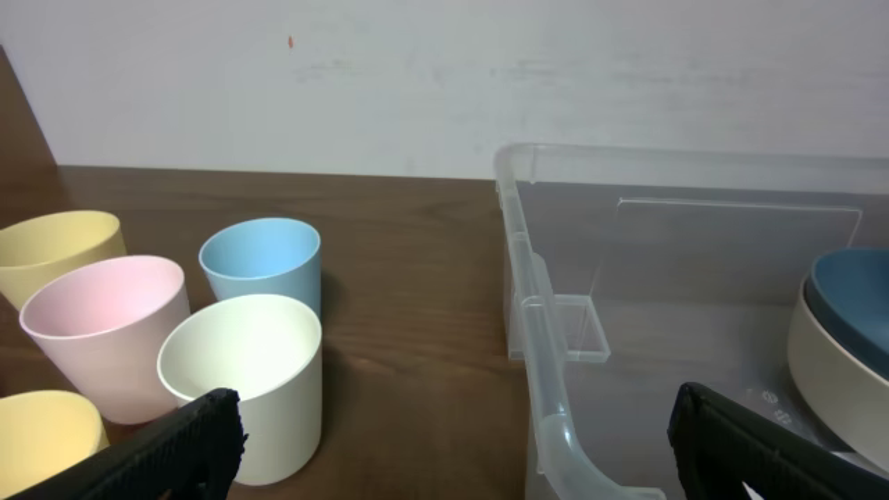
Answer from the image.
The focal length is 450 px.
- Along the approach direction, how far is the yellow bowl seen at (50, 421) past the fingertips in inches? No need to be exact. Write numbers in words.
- Three inches.
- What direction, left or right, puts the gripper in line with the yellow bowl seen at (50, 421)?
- Left.
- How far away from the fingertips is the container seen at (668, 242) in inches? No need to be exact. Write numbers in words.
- Thirteen inches.
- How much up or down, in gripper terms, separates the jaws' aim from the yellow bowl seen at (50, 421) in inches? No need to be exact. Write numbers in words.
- Down three inches.
